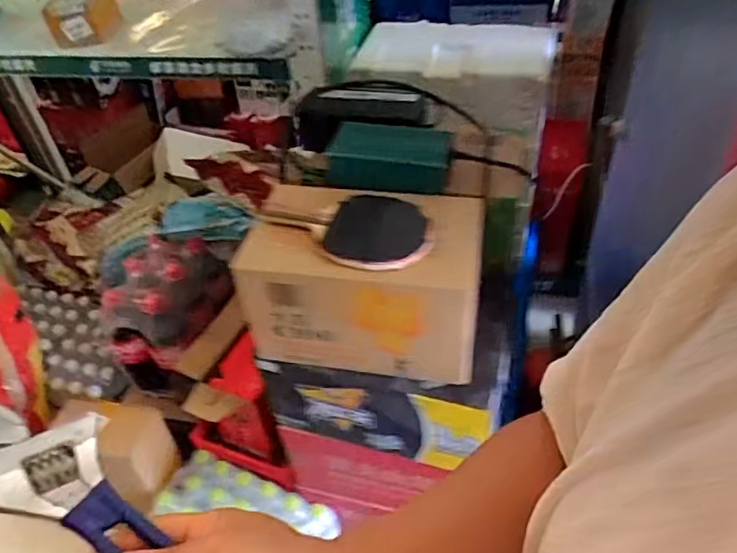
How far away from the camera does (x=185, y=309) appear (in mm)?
1366

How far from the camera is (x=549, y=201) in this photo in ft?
5.197

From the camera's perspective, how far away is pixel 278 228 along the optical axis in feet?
2.730

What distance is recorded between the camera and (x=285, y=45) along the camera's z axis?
106.6 centimetres

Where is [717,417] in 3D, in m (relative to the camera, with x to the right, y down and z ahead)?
(0.135, 0.054, 0.219)

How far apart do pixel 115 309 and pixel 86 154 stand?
149.2cm

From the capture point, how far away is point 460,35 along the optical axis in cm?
132.4

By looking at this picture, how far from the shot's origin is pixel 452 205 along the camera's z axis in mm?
842

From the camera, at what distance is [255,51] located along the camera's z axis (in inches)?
43.22

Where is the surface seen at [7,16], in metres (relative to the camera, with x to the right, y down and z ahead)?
(-0.980, -0.704, 1.542)

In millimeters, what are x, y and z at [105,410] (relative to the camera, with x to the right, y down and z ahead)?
(-595, 303, 1284)

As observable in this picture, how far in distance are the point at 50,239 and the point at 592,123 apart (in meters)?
1.752

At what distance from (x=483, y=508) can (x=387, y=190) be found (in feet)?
2.015

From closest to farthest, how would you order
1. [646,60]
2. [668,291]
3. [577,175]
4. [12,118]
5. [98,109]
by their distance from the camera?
[668,291] → [646,60] → [577,175] → [12,118] → [98,109]

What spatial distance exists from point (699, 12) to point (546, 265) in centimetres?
82.8

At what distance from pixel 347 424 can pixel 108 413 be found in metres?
0.636

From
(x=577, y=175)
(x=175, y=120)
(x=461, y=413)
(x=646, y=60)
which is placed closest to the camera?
(x=461, y=413)

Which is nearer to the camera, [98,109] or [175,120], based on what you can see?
[98,109]

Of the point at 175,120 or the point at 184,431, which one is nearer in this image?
the point at 184,431

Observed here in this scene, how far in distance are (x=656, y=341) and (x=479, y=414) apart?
0.600m

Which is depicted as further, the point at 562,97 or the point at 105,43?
the point at 562,97

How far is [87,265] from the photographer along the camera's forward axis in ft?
5.949

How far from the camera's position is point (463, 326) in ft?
2.547
